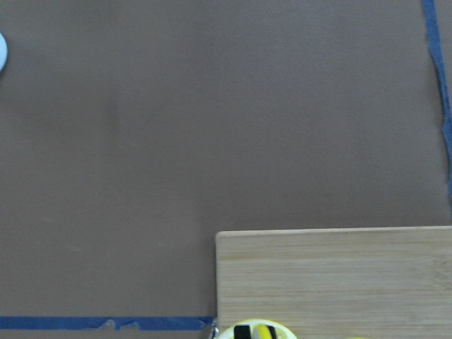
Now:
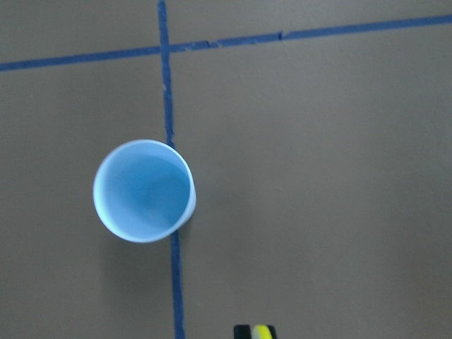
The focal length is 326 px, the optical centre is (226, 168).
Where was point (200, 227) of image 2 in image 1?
[19, 92]
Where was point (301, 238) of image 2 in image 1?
[121, 105]
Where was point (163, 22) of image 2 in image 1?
out of view
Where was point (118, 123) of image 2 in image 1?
out of view
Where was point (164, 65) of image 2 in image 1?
out of view
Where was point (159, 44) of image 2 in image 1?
out of view
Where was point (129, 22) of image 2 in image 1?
out of view
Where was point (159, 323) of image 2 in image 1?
out of view
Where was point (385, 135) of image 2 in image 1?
out of view
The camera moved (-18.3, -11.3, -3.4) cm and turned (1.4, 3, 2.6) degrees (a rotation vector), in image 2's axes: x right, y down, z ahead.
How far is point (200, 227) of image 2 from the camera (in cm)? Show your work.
In image 1: (19, 92)
Lens distortion: small
Corrected for the turn = (19, 92) rotated by (-1.4, -3, -2.6) degrees = (-8, 108)
Disparity in x = -8 − 200 = -208 px
Pixels from centre = -8 − 226 = -234 px
Depth = (focal length × move right − pixels from centre × move ahead) / disparity = (326 × (-18.3) − (-234) × (-3.4)) / (-208) = (-5965.8 − 795.6) / (-208) = -6761.4 / (-208) = 32.5 cm
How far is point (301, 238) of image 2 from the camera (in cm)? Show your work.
In image 1: (121, 105)
Lens distortion: small
Corrected for the turn = (121, 105) rotated by (-1.4, -3, -2.6) degrees = (100, 117)
Disparity in x = 100 − 301 = -201 px
Pixels from centre = 100 − 226 = -126 px
Depth = (focal length × move right − pixels from centre × move ahead) / disparity = (326 × (-18.3) − (-126) × (-3.4)) / (-201) = (-5965.8 − 428.4) / (-201) = -6394.2 / (-201) = 31.8 cm
